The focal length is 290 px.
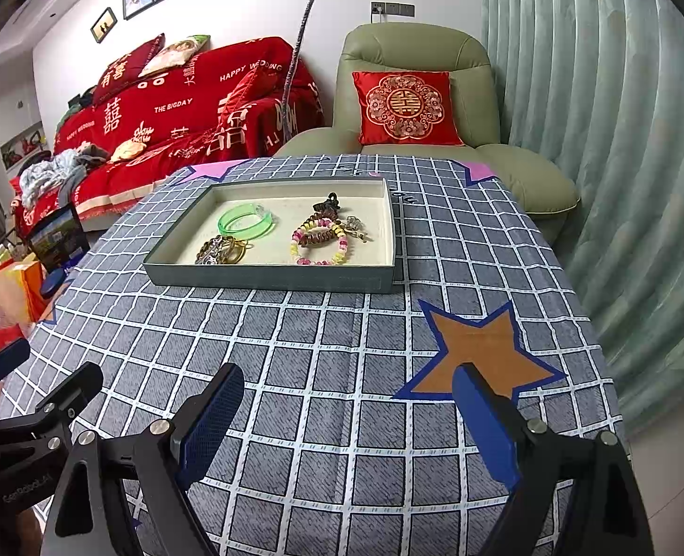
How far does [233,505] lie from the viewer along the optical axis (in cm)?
14.0

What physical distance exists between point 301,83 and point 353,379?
1.61m

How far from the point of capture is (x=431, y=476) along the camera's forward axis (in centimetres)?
15.4

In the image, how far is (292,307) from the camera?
270 mm

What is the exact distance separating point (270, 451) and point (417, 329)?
0.523 ft

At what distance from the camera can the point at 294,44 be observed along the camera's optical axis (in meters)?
1.29

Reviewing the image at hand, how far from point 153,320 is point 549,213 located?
3.070ft

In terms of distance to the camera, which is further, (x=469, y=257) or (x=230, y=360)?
(x=469, y=257)

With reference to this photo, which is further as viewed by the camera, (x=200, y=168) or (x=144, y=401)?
(x=200, y=168)

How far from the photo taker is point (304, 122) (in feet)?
4.39

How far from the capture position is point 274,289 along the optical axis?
0.29m

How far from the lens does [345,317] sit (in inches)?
10.22

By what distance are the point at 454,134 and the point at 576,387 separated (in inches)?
41.50

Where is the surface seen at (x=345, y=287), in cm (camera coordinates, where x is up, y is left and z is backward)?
(-0.9, -0.4, -27.8)

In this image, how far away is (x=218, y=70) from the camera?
4.099 feet

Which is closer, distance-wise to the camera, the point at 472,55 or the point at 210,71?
the point at 472,55

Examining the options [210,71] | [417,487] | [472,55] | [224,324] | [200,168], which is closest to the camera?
[417,487]

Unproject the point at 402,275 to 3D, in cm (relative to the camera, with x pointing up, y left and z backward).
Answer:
(0.3, -6.3, -30.1)

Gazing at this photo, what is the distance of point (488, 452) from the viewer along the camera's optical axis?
69 mm

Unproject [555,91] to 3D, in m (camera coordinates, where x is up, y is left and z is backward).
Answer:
(0.696, -0.771, -0.671)

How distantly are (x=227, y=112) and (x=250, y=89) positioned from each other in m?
0.14

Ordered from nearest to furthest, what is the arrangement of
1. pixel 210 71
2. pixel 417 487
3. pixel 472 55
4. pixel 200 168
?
pixel 417 487
pixel 200 168
pixel 472 55
pixel 210 71

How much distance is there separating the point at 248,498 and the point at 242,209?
14.27 inches
